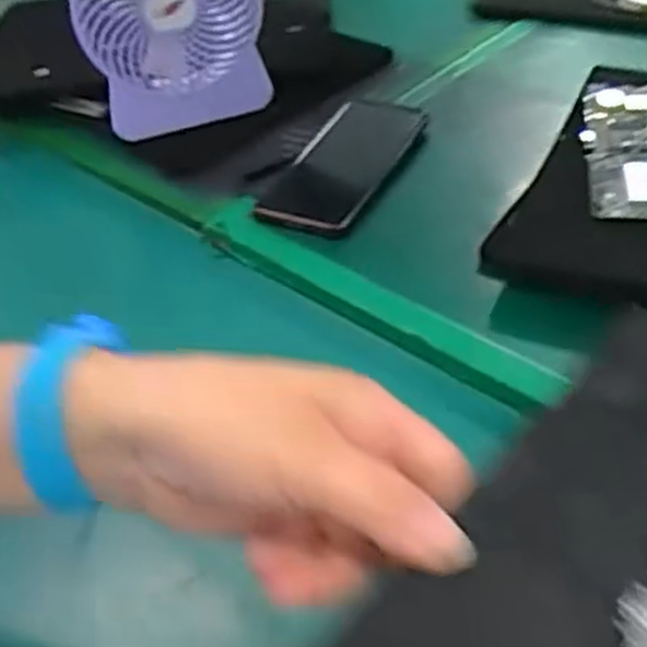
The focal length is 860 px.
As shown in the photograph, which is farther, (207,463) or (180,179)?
(180,179)

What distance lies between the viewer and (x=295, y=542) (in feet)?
0.966

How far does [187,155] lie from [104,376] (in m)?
0.408

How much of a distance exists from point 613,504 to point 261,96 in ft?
1.567

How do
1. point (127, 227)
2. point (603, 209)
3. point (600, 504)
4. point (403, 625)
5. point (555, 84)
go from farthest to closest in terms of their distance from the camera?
point (555, 84), point (127, 227), point (603, 209), point (600, 504), point (403, 625)

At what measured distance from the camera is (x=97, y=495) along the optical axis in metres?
0.304

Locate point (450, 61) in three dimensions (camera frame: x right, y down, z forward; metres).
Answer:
(0.109, -0.225, 0.726)

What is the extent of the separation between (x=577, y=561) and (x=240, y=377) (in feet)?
0.415

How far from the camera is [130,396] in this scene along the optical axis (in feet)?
0.940

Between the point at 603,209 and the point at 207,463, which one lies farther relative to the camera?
the point at 603,209

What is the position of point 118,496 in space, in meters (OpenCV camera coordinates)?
(-0.070, 0.059, 0.301)

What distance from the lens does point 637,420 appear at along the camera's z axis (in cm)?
31.8

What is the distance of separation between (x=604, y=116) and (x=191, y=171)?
0.307m

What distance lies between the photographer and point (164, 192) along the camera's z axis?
0.639 meters

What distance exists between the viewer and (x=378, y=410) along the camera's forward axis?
0.286 m

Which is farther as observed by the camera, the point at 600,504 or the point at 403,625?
the point at 600,504

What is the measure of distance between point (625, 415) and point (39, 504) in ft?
0.706

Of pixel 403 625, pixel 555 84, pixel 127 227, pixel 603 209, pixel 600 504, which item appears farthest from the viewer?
pixel 555 84

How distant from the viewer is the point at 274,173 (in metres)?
0.646

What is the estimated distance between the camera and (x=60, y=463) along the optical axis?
0.980 ft

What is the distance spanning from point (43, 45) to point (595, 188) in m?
0.471

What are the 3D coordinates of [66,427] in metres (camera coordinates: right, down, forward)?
(-0.086, 0.035, 0.295)

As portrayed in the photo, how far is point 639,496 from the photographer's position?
0.298m
